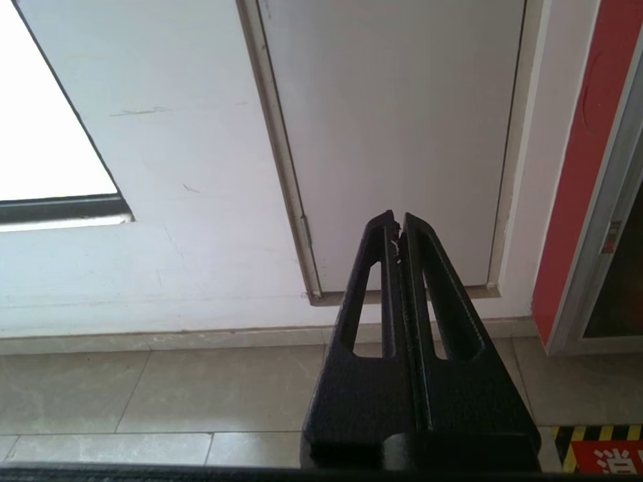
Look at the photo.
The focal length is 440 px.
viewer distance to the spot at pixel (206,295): 1.302 meters.
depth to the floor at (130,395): 1.337 meters.
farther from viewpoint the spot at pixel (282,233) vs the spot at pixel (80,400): The spot at pixel (80,400).
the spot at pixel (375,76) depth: 0.876 meters.
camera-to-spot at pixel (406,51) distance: 0.837 meters.
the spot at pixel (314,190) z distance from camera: 1.065 meters.
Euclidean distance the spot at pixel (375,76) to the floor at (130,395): 1.139 meters.
